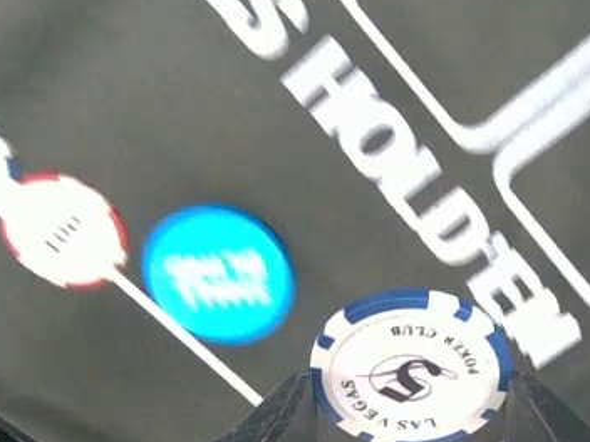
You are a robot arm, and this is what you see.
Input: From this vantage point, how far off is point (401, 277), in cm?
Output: 26
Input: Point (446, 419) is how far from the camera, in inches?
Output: 6
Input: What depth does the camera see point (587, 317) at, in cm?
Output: 25
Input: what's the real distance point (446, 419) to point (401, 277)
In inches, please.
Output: 5
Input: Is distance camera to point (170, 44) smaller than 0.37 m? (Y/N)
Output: Y
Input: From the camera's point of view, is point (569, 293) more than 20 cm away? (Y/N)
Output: Y
